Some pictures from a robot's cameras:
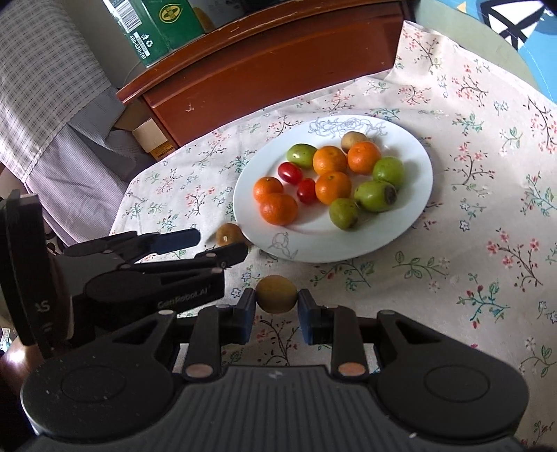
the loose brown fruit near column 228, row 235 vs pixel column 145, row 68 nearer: the loose brown fruit near column 228, row 235
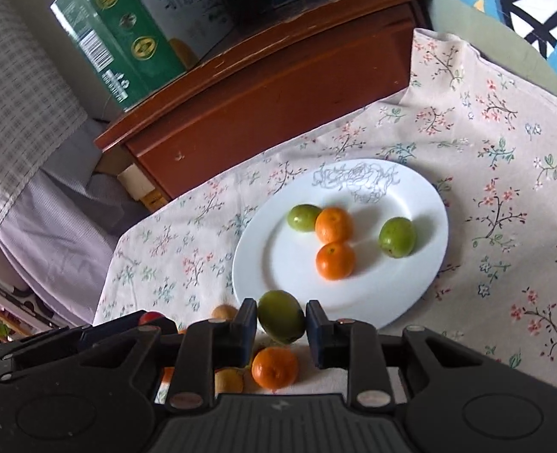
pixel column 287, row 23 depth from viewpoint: 301 millimeters
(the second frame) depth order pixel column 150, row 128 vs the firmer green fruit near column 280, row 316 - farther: pixel column 150, row 128
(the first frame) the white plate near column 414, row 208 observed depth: 186 millimeters
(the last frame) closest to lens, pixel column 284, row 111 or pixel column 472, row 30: pixel column 472, row 30
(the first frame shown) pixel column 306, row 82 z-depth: 344 millimeters
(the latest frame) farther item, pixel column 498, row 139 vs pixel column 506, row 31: pixel column 498, row 139
